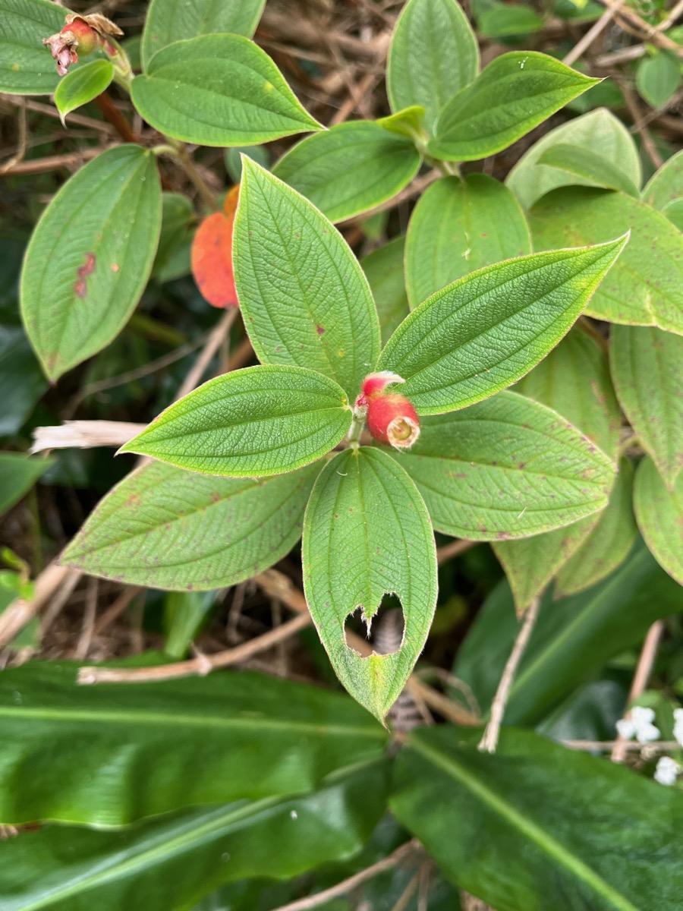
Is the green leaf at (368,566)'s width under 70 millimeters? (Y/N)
Y.
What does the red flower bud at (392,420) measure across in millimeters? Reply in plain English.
Probably around 12 millimeters.
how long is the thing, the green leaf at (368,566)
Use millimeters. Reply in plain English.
Probably 72 millimeters.
